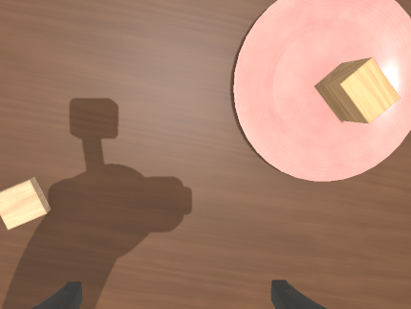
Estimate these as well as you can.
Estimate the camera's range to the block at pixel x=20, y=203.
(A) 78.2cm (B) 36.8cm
(B)
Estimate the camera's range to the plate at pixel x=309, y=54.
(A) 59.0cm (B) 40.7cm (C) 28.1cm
(B)
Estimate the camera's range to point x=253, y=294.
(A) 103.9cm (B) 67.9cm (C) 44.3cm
(C)
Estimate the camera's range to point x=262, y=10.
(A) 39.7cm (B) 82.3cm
(A)
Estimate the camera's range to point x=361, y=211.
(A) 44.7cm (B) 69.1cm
(A)
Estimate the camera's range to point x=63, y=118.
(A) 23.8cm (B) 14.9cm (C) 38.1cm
(C)
